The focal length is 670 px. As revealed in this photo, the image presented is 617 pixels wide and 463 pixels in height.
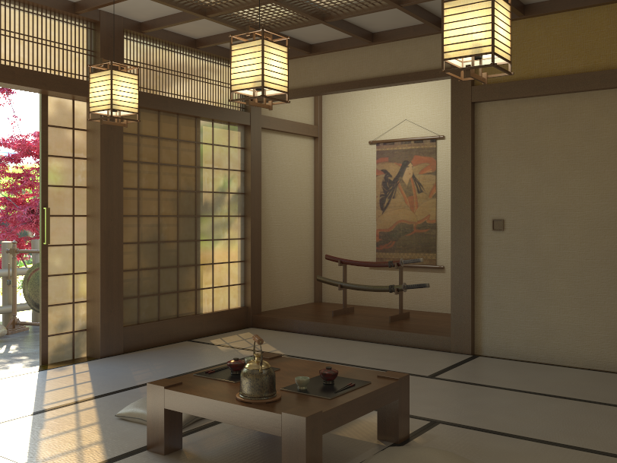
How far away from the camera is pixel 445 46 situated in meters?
2.81

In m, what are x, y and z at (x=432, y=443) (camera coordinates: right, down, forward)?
(0.66, 1.13, 3.65)

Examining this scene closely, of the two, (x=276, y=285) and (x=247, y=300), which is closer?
(x=247, y=300)

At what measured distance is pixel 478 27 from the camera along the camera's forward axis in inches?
108

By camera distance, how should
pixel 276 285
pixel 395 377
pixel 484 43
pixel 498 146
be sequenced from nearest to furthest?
1. pixel 484 43
2. pixel 395 377
3. pixel 498 146
4. pixel 276 285

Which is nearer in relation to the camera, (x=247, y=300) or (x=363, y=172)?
(x=247, y=300)

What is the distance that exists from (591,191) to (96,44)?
4.30 m

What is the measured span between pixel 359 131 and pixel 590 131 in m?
3.24

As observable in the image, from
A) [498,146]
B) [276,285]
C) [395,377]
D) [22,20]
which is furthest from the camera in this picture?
[276,285]

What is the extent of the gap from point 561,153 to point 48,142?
4.25 m

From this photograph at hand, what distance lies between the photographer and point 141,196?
622 centimetres

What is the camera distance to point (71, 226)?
5.71 meters

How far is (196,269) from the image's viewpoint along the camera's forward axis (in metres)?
6.83

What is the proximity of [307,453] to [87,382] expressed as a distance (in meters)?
2.54

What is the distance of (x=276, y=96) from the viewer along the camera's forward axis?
23.7 ft

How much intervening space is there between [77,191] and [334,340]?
9.24 ft

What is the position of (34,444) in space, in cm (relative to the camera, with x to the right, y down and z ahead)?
(-146, 113, 355)

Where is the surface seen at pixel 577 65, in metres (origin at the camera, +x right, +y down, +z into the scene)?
(2.18, -1.35, 5.54)

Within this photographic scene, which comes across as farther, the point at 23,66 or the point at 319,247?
the point at 319,247

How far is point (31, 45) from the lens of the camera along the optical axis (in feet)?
17.2

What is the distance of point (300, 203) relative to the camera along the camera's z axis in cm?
831

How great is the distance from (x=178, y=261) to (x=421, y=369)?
2608 mm

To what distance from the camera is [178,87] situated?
6.59m
